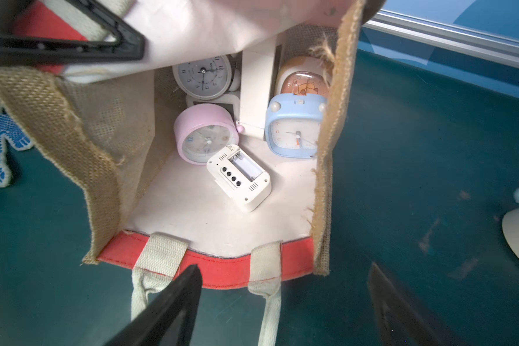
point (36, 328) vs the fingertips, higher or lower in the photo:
lower
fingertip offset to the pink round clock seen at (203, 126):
0.10 metres left; 0.02 metres up; 0.19 metres forward
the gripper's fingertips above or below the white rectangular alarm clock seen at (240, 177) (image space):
below
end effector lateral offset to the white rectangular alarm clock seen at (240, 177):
0.05 metres left
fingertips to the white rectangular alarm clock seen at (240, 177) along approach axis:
0.16 metres
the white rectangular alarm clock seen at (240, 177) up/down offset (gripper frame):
0.03 metres down
